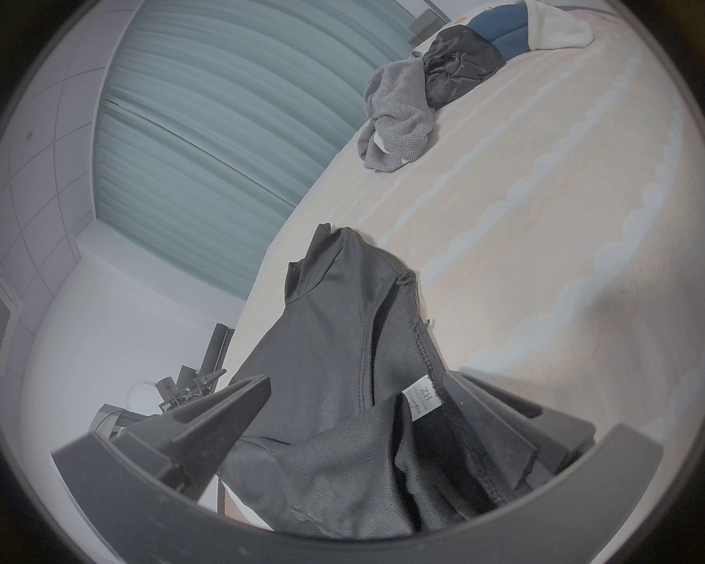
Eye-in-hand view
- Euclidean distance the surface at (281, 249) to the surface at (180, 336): 2048 mm.
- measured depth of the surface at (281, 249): 811 mm.
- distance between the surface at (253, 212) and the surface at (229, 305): 1401 mm.
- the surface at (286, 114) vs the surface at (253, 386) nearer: The surface at (253, 386).
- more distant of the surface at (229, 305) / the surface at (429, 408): The surface at (229, 305).
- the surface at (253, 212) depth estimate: 1579 mm.
